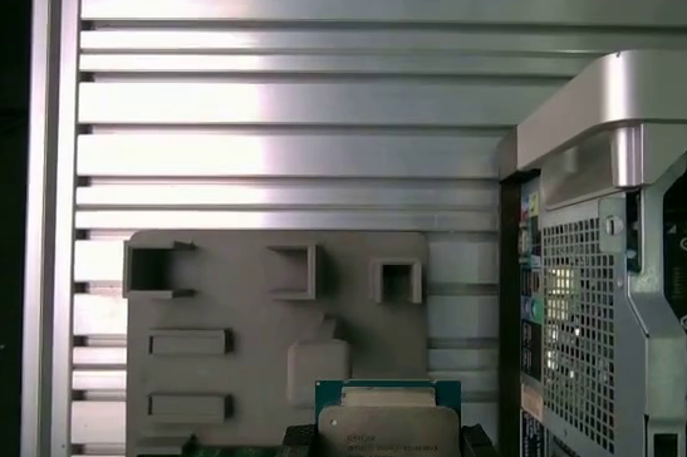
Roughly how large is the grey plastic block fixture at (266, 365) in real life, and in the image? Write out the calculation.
True span: about 21.6 cm
Endpoints: (128, 365), (426, 365)
Span in the image = 426 - 128 = 298 px
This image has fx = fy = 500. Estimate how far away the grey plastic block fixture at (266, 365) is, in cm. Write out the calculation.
Depth = focal length * true span / span in the image = 500 * 21.6 / 298 = 36.2 cm
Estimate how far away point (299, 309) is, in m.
0.363
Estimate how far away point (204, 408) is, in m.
0.350
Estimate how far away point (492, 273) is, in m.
0.371
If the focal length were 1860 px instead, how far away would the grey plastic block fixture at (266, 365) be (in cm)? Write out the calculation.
Depth = focal length * true span / span in the image = 1860 * 21.6 / 298 = 134.8 cm
